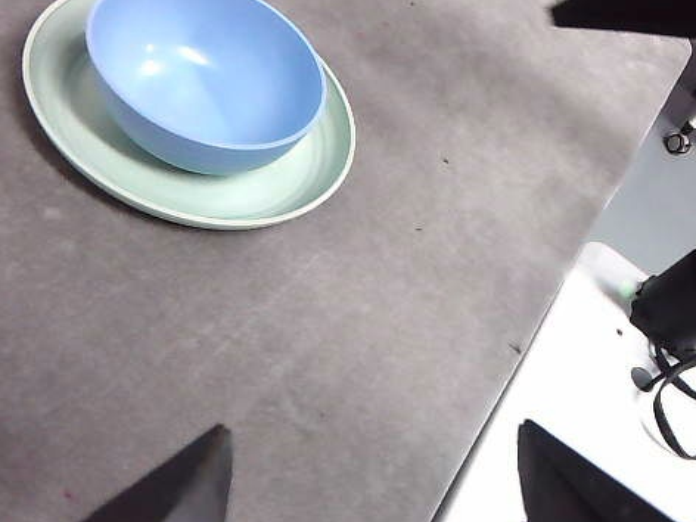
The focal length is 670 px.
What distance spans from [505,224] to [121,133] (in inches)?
10.97

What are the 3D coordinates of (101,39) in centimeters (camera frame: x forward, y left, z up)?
(39.1, 13.9, 12.6)

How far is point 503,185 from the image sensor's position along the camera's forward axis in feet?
1.762

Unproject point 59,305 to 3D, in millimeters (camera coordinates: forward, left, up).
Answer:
(341, 143, -23)

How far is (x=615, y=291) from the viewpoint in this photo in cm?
51.8

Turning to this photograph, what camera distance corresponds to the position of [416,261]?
1.491 ft

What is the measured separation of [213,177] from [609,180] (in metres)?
0.370

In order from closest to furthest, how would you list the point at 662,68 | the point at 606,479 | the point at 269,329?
1. the point at 606,479
2. the point at 269,329
3. the point at 662,68

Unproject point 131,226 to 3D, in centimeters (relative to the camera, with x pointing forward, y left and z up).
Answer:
(38.2, 12.1, 1.9)

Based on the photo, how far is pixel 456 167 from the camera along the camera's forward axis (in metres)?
0.525

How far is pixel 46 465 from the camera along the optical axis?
0.299 meters

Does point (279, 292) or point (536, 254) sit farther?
point (536, 254)

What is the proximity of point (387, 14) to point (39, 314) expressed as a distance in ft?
1.332

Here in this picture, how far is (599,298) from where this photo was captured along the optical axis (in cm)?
50.5

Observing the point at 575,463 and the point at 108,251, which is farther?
the point at 108,251

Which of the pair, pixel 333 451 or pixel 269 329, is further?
pixel 269 329

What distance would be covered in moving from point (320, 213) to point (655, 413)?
0.895 feet

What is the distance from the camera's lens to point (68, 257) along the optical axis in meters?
0.357

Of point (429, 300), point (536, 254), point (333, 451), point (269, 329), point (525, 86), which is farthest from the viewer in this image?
point (525, 86)

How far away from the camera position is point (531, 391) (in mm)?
431

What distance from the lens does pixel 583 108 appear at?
2.135ft

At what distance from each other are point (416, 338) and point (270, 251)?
0.347ft

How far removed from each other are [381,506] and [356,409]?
2.13 inches
